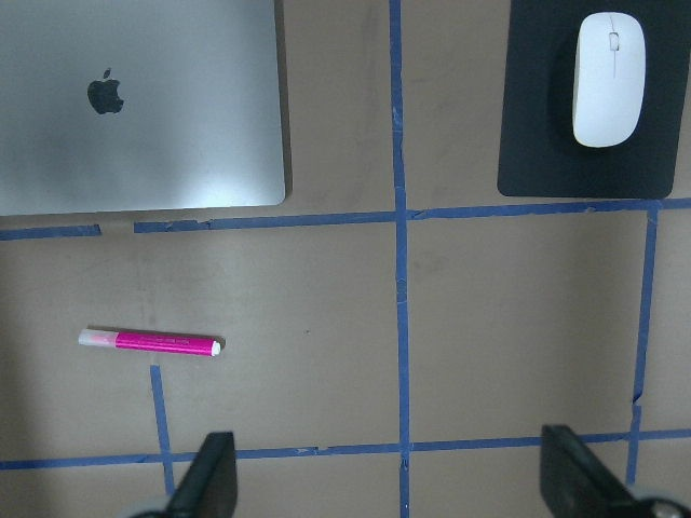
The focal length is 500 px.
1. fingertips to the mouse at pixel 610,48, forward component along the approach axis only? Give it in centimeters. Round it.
29
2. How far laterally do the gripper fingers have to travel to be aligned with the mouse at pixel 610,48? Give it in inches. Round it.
8 right
